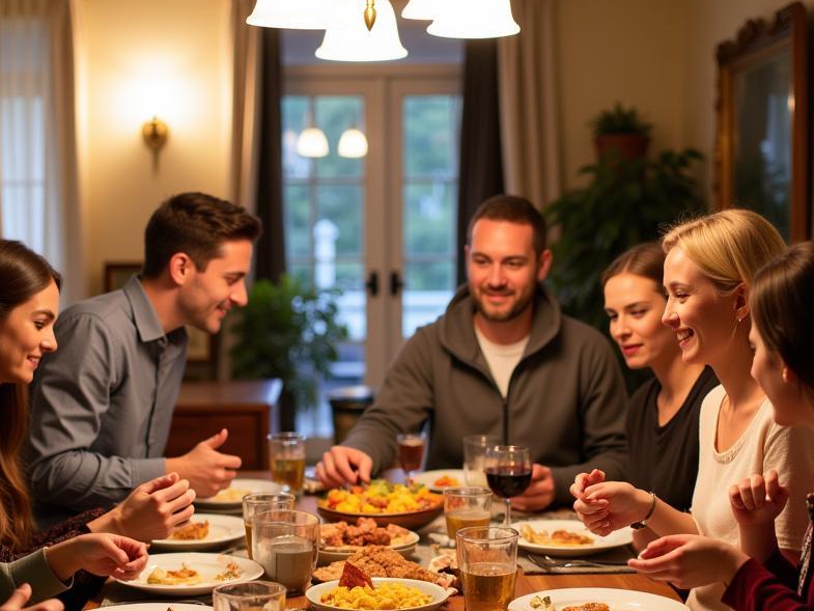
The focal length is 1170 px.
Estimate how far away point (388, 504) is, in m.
2.471
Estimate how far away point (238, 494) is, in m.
2.744
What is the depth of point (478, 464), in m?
2.625
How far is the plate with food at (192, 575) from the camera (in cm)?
203.1
